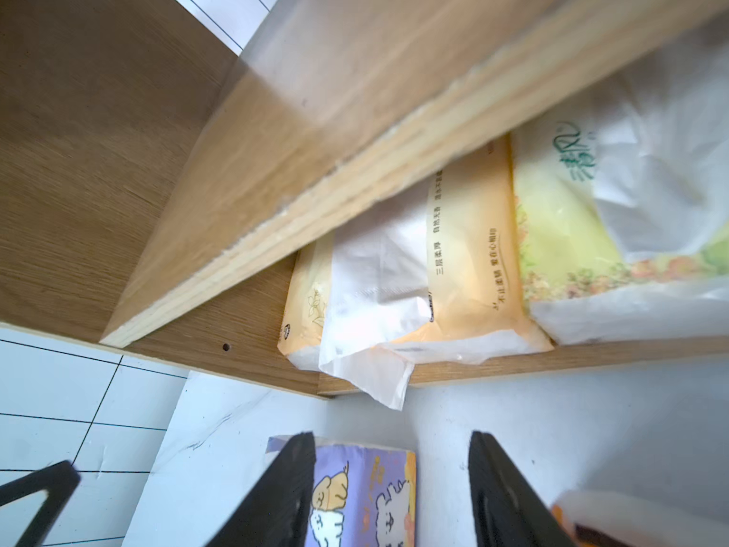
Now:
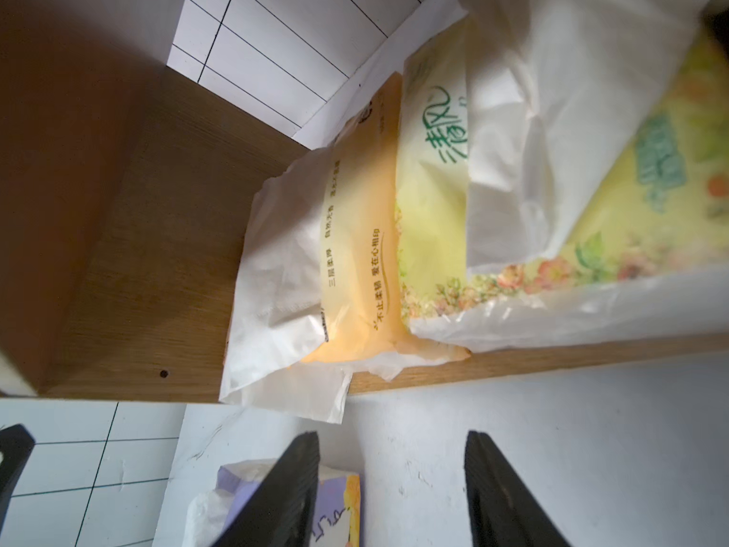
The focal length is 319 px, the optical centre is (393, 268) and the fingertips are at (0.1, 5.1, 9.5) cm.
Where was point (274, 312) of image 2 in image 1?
[380, 292]
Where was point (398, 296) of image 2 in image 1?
[521, 283]
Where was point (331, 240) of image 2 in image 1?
[440, 234]
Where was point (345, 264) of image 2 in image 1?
[457, 255]
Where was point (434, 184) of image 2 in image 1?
[568, 194]
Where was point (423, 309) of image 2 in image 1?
[553, 292]
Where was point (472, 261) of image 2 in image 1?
[628, 249]
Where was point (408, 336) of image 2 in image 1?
[526, 317]
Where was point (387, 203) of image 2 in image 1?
[504, 209]
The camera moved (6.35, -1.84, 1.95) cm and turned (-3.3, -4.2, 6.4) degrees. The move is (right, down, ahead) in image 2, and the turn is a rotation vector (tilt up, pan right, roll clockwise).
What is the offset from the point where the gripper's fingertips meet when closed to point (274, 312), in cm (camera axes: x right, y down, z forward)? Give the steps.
In image 1: (380, 292)
Lens distortion: small
Corrected for the turn = (380, 292) rotated by (3.3, 4.2, -6.4) degrees = (405, 274)
Disparity in x = 405 - 274 = 131 px
Pixels from centre = 405 - 393 = 12 px
Depth = (focal length * move right - pixels from centre * move ahead) / disparity = (319 * 6.35 - 12 * 1.95) / 131 = (2025.65 - 23.4) / 131 = 2002.25 / 131 = 15.3 cm
Right of the camera = (x - centre x) * depth / focal length = (274 - 393) * 15.3 / 319 = -5.7 cm
Down from the camera = (y - centre y) * depth / focal length = (312 - 268) * 15.3 / 319 = 2.1 cm
From the fingertips = (right, down, depth) - fingertips = (-5.7, 2.1, 15.3) - (0.1, 5.1, 9.5) = (-5.8, -3.0, 5.8) cm
Is that point where the fingertips would close? no
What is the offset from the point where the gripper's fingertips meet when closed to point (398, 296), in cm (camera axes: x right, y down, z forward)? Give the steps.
In image 1: (521, 283)
Lens distortion: small
Corrected for the turn = (521, 283) rotated by (3.3, 4.2, -6.4) degrees = (549, 249)
Disparity in x = 549 - 398 = 151 px
Pixels from centre = 549 - 393 = 156 px
Depth = (focal length * move right - pixels from centre * move ahead) / disparity = (319 * 6.35 - 156 * 1.95) / 151 = (2025.65 - 304.2) / 151 = 1721.45 / 151 = 11.4 cm
Right of the camera = (x - centre x) * depth / focal length = (398 - 393) * 11.4 / 319 = 0.2 cm
Down from the camera = (y - centre y) * depth / focal length = (296 - 268) * 11.4 / 319 = 1.0 cm
From the fingertips = (right, down, depth) - fingertips = (0.2, 1.0, 11.4) - (0.1, 5.1, 9.5) = (0.1, -4.1, 1.9) cm
Is that point where the fingertips would close? no
